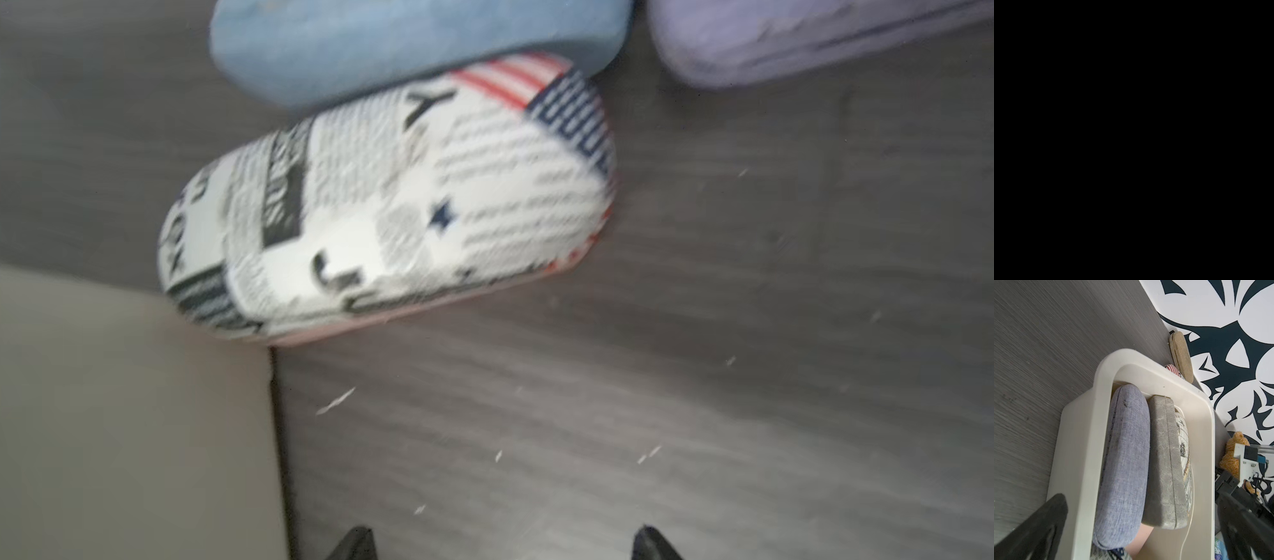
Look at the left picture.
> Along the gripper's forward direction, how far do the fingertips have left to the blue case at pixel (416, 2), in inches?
The blue case at pixel (416, 2) is 3.7 inches ahead.
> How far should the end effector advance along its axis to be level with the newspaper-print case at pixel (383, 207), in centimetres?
About 5.5 centimetres along the axis.
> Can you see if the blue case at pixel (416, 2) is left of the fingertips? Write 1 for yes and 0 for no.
1
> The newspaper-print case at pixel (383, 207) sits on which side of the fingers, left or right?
Easy: left.
